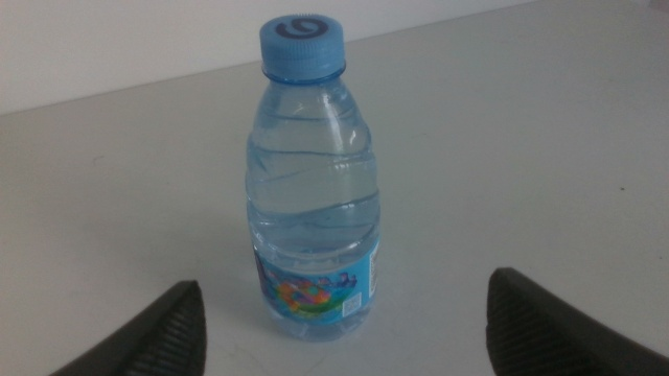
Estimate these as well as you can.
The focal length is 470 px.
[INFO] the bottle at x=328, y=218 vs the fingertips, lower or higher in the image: higher
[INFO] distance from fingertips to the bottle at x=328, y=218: 3.2 inches
